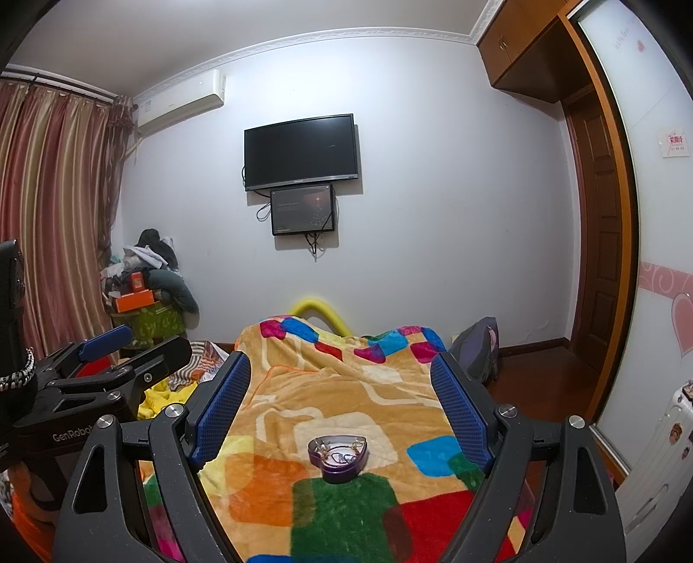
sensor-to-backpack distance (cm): 143
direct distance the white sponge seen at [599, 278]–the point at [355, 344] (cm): Not visible.
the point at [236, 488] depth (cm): 29
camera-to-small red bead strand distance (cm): Not found.
